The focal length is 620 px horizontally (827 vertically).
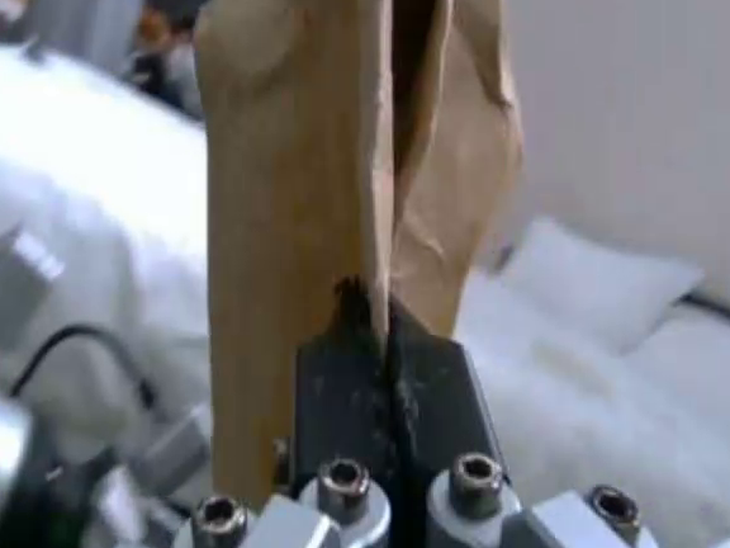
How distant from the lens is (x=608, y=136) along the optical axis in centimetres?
248.7

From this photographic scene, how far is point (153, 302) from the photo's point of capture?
25.74 inches

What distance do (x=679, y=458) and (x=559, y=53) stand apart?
2.031 m

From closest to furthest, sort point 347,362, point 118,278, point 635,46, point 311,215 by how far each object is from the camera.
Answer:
point 347,362
point 311,215
point 118,278
point 635,46

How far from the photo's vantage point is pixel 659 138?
2.280 metres

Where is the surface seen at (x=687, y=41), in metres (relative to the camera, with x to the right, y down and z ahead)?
(1.087, -0.589, 2.234)

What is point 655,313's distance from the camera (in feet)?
6.210

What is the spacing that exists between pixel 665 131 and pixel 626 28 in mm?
378

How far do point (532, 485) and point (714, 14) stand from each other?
1.788m

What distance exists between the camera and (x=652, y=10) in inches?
92.76

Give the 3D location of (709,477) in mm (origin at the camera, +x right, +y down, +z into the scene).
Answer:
(556, 250, 1037)

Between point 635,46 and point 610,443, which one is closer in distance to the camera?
point 610,443

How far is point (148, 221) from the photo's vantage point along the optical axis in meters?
0.675

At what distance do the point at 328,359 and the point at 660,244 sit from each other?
2.276 m

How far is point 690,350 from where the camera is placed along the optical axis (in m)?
1.710

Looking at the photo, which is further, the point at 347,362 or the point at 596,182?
the point at 596,182

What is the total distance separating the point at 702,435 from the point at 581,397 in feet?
0.881

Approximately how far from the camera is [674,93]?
225.7 cm

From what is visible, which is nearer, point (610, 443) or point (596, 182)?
point (610, 443)

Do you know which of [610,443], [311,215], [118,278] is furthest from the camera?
[610,443]

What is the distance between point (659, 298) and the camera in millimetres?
1903

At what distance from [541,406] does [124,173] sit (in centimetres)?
61.5

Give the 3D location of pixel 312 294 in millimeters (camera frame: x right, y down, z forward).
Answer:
(-14, 4, 154)
